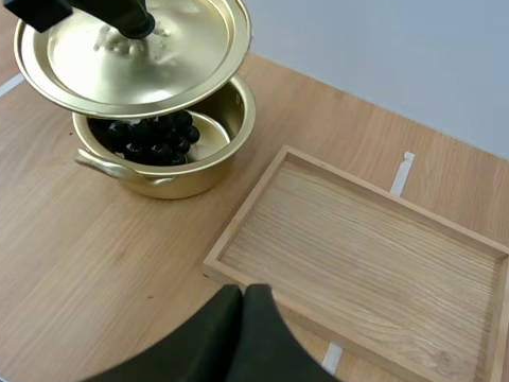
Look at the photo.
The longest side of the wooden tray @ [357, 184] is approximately 25.8 centimetres.
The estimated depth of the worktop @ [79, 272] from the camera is 35.2 centimetres.
